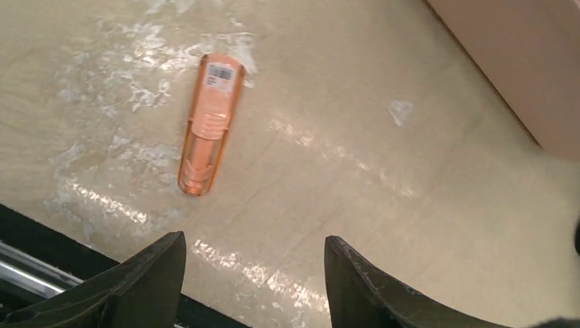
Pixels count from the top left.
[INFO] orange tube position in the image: (207, 123)
